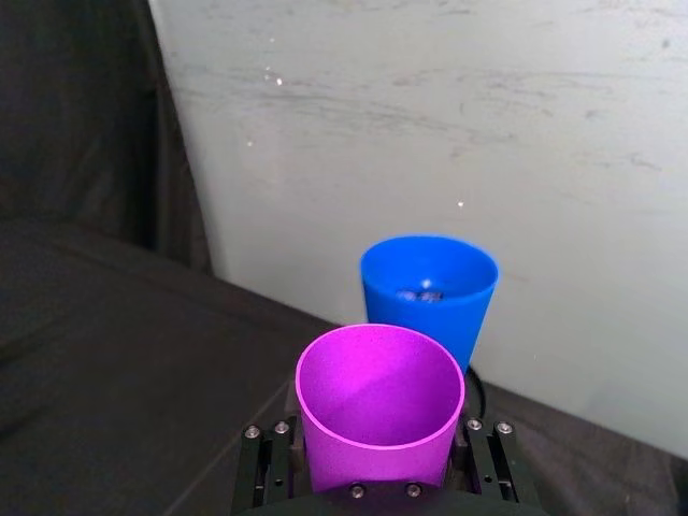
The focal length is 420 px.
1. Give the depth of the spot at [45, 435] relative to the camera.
32.2 centimeters
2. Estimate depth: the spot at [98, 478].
29.1 centimeters
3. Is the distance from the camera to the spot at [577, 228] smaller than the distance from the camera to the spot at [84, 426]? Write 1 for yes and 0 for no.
0
